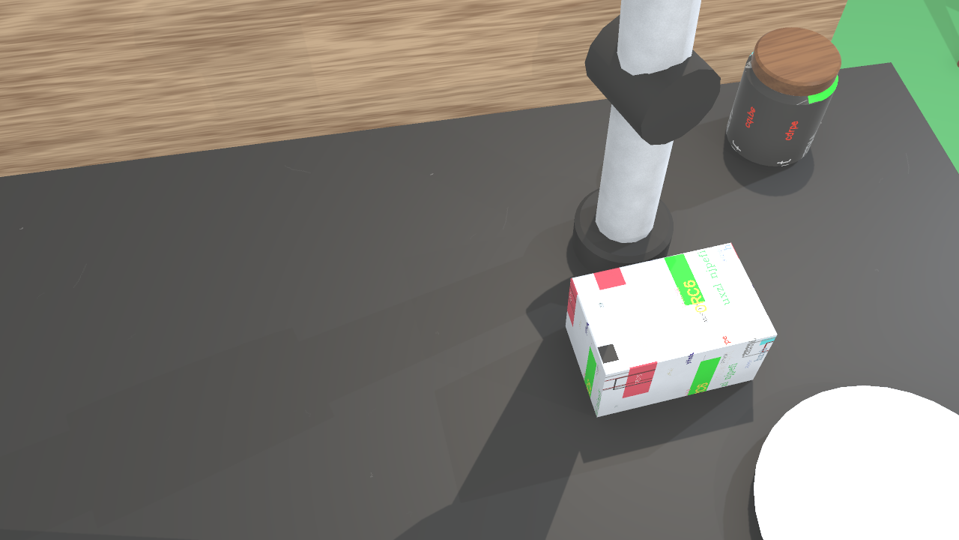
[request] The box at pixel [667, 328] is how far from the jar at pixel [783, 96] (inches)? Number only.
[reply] 9.3
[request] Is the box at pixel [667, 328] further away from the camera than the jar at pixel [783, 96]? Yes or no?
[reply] no
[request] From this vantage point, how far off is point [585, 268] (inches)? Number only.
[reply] 27.5
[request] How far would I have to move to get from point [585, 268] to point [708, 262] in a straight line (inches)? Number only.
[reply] 4.6
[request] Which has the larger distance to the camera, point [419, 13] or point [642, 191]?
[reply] point [419, 13]
